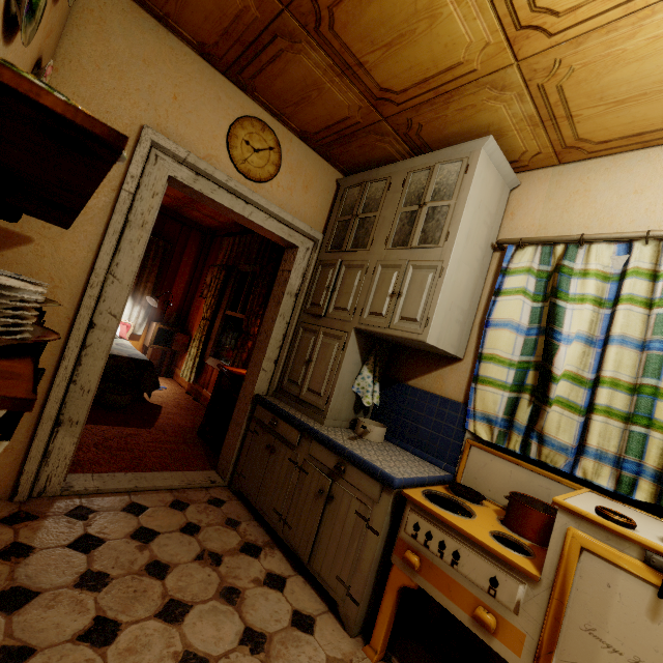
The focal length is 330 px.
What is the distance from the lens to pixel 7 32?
945mm

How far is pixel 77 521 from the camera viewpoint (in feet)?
6.13

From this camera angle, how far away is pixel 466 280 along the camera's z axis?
7.00ft

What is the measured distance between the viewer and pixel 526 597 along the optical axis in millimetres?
1224

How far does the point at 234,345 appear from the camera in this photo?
15.8 feet

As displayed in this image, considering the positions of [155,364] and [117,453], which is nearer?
[117,453]

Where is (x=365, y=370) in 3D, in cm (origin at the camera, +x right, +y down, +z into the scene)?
(25, 29, 250)

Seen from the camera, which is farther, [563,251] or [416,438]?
[416,438]

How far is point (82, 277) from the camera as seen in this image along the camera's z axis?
1.95 metres

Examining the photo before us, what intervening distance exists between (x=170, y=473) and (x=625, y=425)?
9.73ft

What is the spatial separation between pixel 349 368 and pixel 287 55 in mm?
2001

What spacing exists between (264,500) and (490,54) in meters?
2.94

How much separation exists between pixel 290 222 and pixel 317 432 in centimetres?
168

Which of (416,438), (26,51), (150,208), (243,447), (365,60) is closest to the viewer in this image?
(26,51)

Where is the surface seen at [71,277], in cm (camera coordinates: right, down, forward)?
(-150, -31, 192)

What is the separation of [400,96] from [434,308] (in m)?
1.30

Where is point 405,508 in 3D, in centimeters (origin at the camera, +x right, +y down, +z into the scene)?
(37, 88, 165)

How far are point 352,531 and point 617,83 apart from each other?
2573 mm

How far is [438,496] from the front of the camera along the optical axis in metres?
1.76

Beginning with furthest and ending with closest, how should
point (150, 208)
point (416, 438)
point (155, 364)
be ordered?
point (155, 364) > point (416, 438) > point (150, 208)

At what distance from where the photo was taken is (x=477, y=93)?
1831 millimetres

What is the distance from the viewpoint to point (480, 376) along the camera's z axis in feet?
6.87

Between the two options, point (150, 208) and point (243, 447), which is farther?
point (243, 447)
